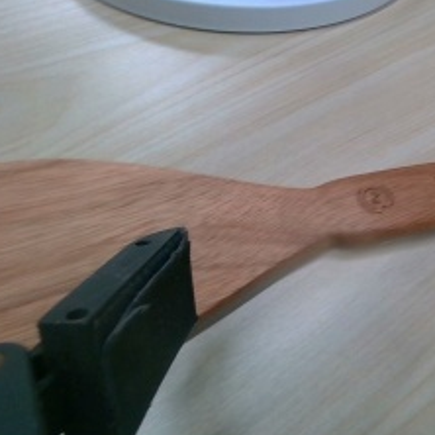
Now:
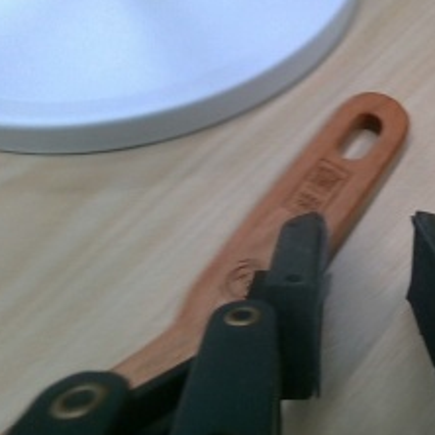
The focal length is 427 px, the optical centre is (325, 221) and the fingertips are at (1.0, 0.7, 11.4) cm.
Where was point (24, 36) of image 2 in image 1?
out of view
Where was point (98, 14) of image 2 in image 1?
out of view
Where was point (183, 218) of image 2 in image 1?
[268, 78]
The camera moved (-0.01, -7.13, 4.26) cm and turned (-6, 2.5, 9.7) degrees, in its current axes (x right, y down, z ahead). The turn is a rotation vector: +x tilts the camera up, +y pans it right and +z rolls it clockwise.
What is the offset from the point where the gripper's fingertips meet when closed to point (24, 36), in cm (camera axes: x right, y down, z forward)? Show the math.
In image 1: out of view, so can't triangulate
Estimated depth ≈ 13.9 cm
Right of the camera = (x - centre x) × depth / focal length = (24 - 325) × 13.9 / 427 = -9.8 cm
Down from the camera = (y - centre y) × depth / focal length = (36 - 221) × 13.9 / 427 = -6.0 cm
Offset = (right, down, depth) - fingertips = (-9.8, -6.0, 13.9) - (1.0, 0.7, 11.4) = (-10.8, -6.7, 2.5) cm
Between the fingers? no
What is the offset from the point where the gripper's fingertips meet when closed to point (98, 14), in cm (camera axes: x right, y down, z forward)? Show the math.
In image 1: out of view, so can't triangulate
Estimated depth ≈ 14.6 cm
Right of the camera = (x - centre x) × depth / focal length = (98 - 325) × 14.6 / 427 = -7.8 cm
Down from the camera = (y - centre y) × depth / focal length = (14 - 221) × 14.6 / 427 = -7.1 cm
Offset = (right, down, depth) - fingertips = (-7.8, -7.1, 14.6) - (1.0, 0.7, 11.4) = (-8.8, -7.8, 3.2) cm
Between the fingers? no
